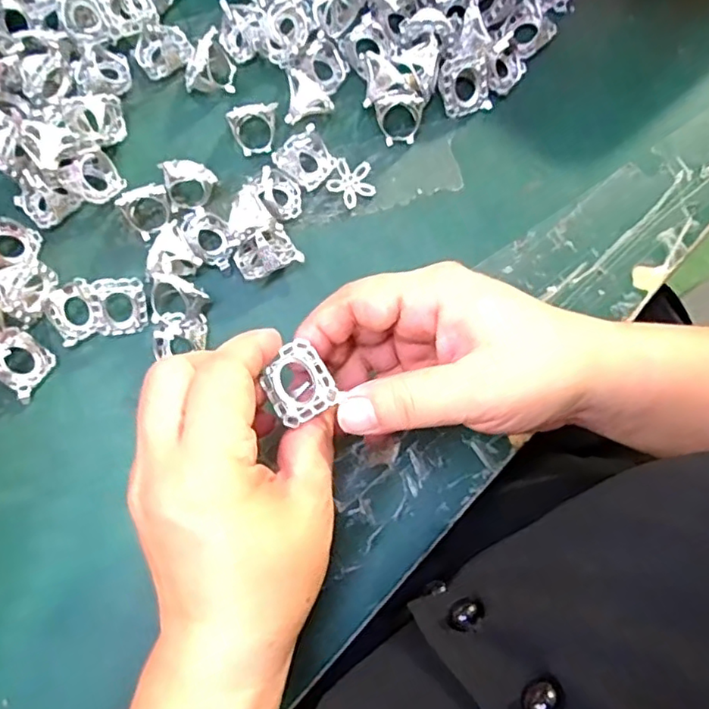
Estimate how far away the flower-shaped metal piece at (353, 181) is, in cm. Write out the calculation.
Edge pixels: (345, 161), (346, 207)
Physical span ~ 2.5 cm
Span in the image = sqrt((346 - 345)**2 + (207 - 161)**2) = 46 px
Focal length ~ 600 px
Distance from the camera = focal length * physical span / span in the image = 600 * 2.5 / 46 = 32.6 cm
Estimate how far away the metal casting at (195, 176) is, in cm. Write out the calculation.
Edge pixels: (164, 182), (218, 182)
Physical span ~ 2.8 cm
Span in the image = 218 - 164 = 54 px
Distance from the camera = focal length * physical span / span in the image = 600 * 2.8 / 54 = 31.1 cm
